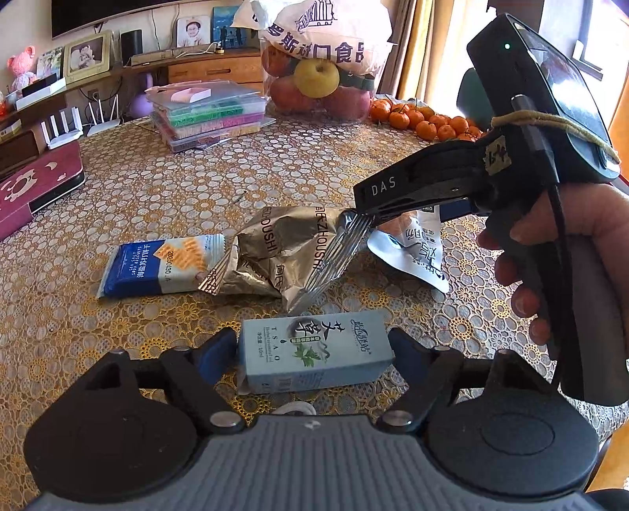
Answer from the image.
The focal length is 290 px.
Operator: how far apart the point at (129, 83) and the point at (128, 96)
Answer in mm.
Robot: 76 mm
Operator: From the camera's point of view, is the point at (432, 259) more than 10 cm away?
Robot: yes
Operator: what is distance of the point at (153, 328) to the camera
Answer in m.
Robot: 0.162 m
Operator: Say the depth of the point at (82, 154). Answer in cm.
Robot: 32.9 cm
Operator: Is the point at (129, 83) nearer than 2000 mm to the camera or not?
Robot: yes
